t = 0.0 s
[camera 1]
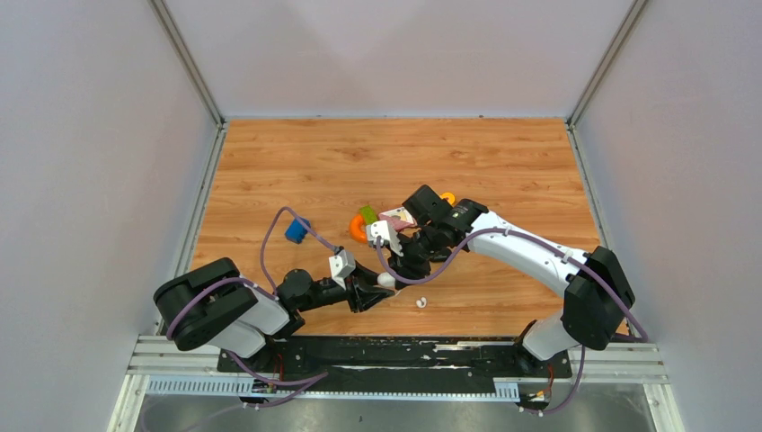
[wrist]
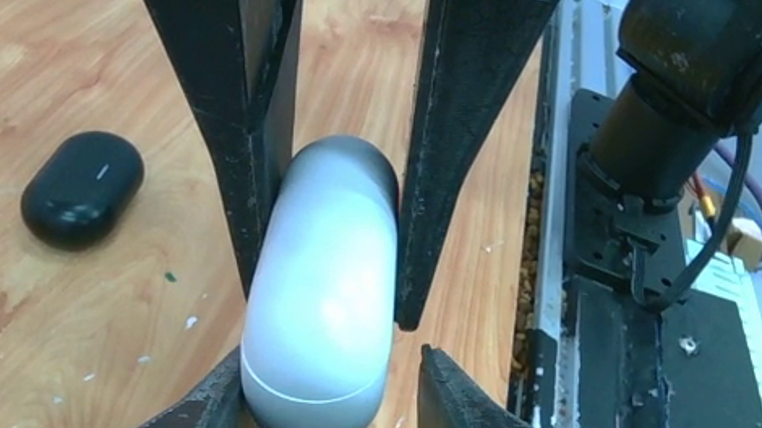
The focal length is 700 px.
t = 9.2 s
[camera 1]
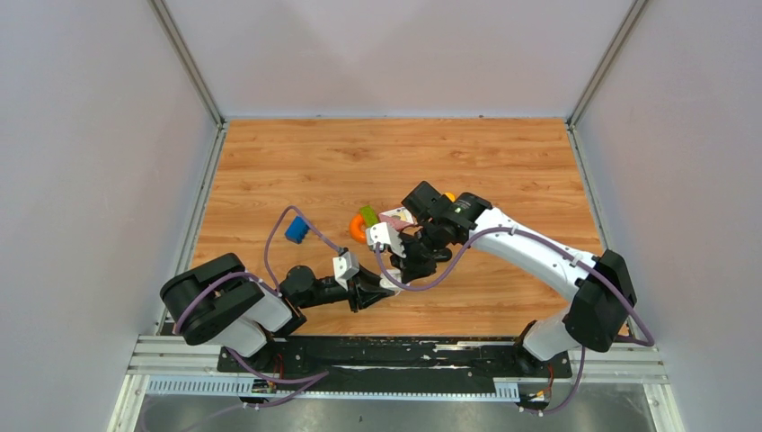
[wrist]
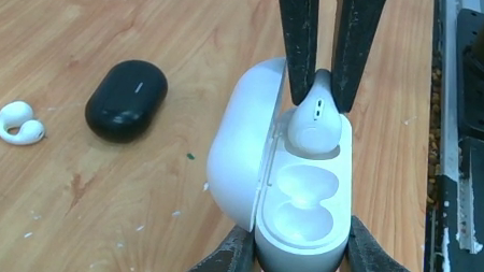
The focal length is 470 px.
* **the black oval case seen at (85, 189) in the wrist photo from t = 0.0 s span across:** 39 millimeters
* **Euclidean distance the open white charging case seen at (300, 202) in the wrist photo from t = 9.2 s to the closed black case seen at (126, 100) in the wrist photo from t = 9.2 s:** 199 millimeters
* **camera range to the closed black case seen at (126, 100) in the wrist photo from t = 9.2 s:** 279 millimeters
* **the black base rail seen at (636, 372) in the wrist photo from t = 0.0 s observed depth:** 334 millimeters
